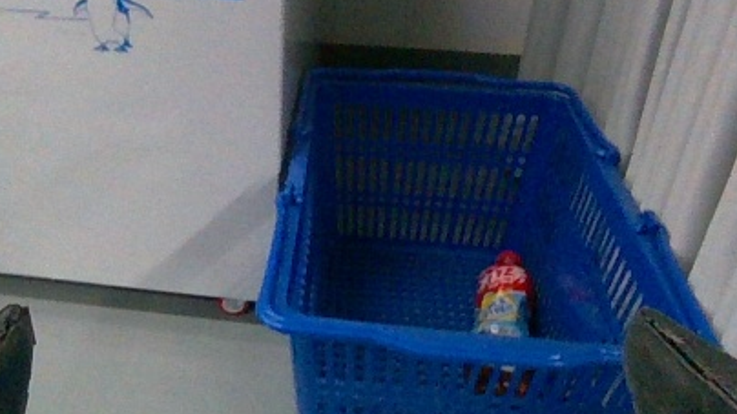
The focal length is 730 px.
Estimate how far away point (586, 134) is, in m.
0.75
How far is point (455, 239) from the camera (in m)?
0.96
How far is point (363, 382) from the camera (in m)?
0.60
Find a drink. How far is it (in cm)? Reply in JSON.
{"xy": [508, 294], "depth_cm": 81.7}
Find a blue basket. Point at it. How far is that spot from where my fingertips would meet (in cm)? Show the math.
Where the fingertips would meet: pixel (320, 334), depth ≈ 10.0 cm
Blue basket: pixel (411, 402), depth ≈ 61.3 cm
Ahead = object depth − fingertip depth = 61.3 − 10.0 = 51.3 cm
Right of the fingertips ≈ 11.7 cm
Down from the fingertips ≈ 17.3 cm
Total distance = √(ahead² + right² + down²) = √(51.3² + 11.7² + 17.3²) = 55.4 cm
